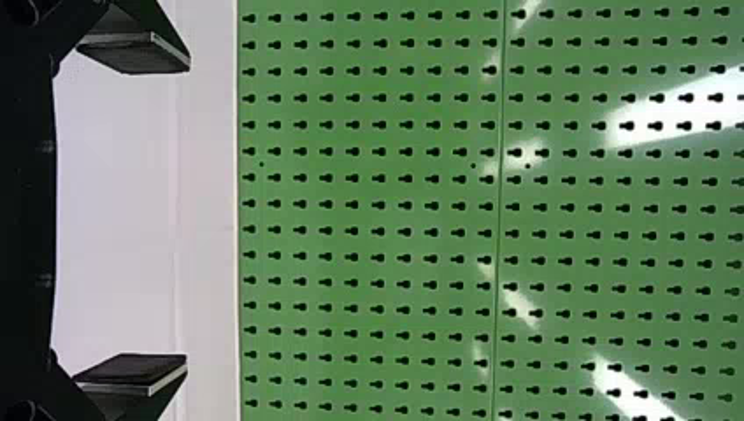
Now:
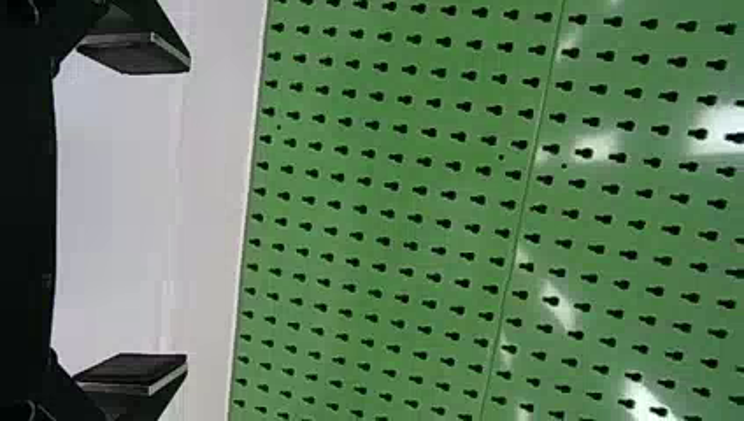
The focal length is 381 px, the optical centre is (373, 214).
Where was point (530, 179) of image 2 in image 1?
[501, 181]
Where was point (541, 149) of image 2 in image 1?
[506, 154]
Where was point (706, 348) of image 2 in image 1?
[668, 304]
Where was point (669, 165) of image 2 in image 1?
[611, 154]
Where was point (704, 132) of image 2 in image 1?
[632, 124]
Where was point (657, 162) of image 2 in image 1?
[601, 153]
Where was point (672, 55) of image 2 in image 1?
[596, 64]
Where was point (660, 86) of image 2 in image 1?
[592, 91]
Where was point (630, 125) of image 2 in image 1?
[575, 125]
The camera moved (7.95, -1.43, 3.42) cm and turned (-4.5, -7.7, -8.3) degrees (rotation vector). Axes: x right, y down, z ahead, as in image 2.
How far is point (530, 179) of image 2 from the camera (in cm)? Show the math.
In image 1: (501, 181)
Lens distortion: small
With the camera's turn undone = (501, 181) rotated by (4.5, 7.7, 8.3) degrees = (568, 172)
Shift in x = 568 - 530 = 38 px
Pixels from centre = 568 - 373 = 195 px
Depth = (focal length × move right - pixels from centre × move ahead) / shift = (381 × 7.95 - 195 × 3.42) / 38 = (3028.95 - 666.9) / 38 = 2362.05 / 38 = 62.2 cm
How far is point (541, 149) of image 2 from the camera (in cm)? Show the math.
In image 1: (506, 154)
Lens distortion: small
With the camera's turn undone = (506, 154) rotated by (4.5, 7.7, 8.3) degrees = (579, 144)
Shift in x = 579 - 541 = 38 px
Pixels from centre = 579 - 373 = 206 px
Depth = (focal length × move right - pixels from centre × move ahead) / shift = (381 × 7.95 - 206 × 3.42) / 38 = (3028.95 - 704.52) / 38 = 2324.43 / 38 = 61.2 cm
